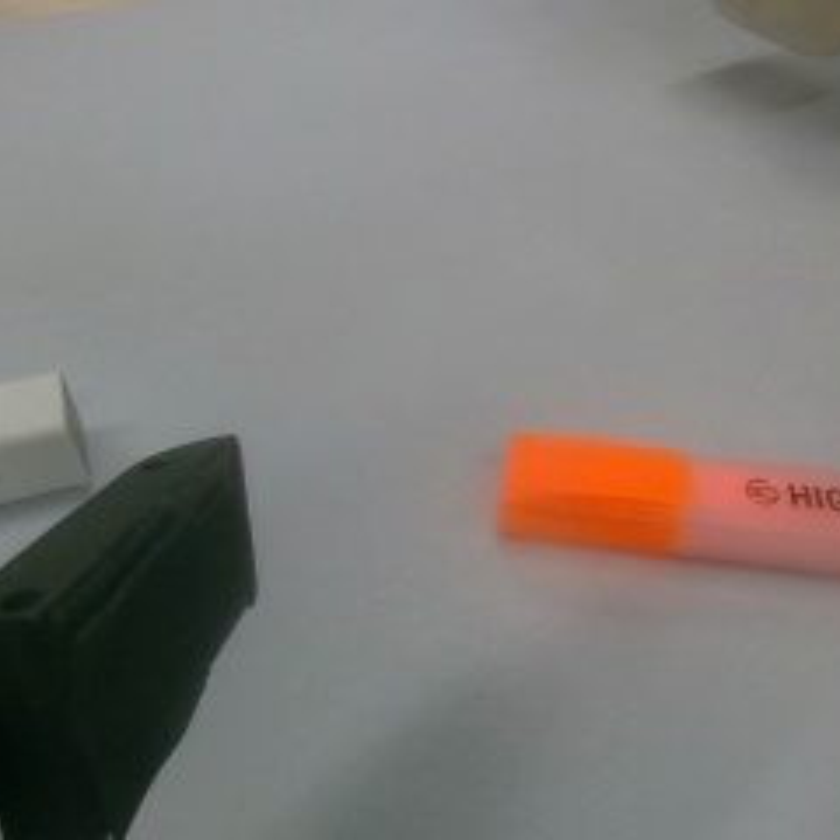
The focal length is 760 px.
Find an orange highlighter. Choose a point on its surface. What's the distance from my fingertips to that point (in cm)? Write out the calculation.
Where the fingertips would meet: at (576, 470), depth ≈ 11.4 cm
Orange highlighter: at (600, 495), depth ≈ 16.4 cm
Forward = object depth - fingertip depth = 16.4 - 11.4 = 5.0 cm
Right of the fingertips ≈ 0.9 cm
Down from the fingertips ≈ 0.9 cm
Total distance = √(forward² + right² + down²) = √(5.0² + 0.9² + 0.9²) = 5.2 cm
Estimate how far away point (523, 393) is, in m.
0.20
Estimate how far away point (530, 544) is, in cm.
17.0
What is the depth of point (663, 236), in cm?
26.3
